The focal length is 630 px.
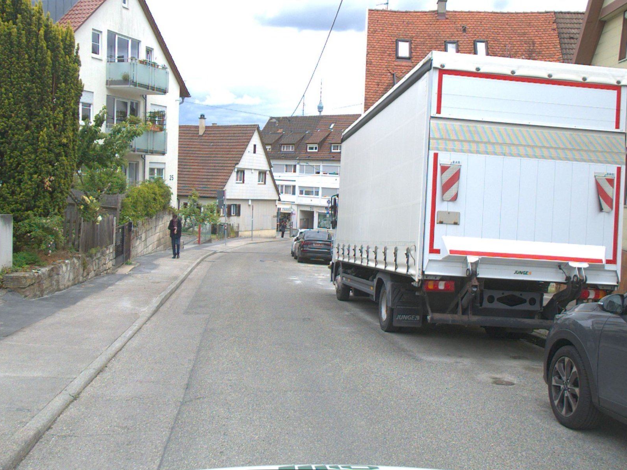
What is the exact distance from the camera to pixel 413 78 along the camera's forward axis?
8.73m

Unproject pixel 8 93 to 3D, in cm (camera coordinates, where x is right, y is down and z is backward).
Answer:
(-574, -253, -1172)

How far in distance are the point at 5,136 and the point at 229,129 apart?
48.7 meters

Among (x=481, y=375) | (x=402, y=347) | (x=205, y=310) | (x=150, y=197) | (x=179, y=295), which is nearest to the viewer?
(x=481, y=375)

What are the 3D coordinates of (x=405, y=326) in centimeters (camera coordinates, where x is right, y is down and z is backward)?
(137, 129, -943)

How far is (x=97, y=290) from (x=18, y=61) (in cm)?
461

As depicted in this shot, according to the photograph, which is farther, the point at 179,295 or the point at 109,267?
the point at 109,267

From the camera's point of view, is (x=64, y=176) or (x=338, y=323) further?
(x=64, y=176)

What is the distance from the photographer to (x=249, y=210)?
59.8m

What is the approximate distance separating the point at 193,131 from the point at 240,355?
187ft

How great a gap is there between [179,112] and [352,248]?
78.3ft

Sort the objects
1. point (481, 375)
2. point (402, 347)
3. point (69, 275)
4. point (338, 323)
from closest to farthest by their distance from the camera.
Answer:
point (481, 375) < point (402, 347) < point (338, 323) < point (69, 275)

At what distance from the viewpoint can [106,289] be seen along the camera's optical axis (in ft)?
44.4

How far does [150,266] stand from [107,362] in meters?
13.8

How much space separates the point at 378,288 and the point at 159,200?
18.4 m

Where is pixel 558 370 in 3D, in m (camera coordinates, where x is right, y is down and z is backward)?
(2.14, 1.13, -5.60)

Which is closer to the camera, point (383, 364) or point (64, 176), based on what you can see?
point (383, 364)

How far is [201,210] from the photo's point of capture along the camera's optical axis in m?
52.5

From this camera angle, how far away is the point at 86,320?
9.55 metres

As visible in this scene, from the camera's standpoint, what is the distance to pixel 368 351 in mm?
8089

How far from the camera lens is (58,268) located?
1230 centimetres

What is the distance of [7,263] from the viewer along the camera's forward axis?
10.8 metres

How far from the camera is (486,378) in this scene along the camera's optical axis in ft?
23.6
